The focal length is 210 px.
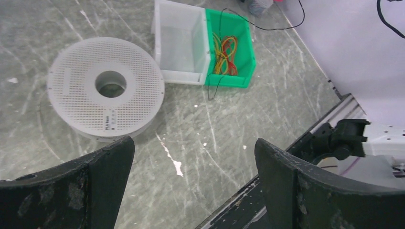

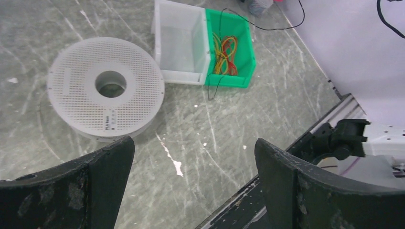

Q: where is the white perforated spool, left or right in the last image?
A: left
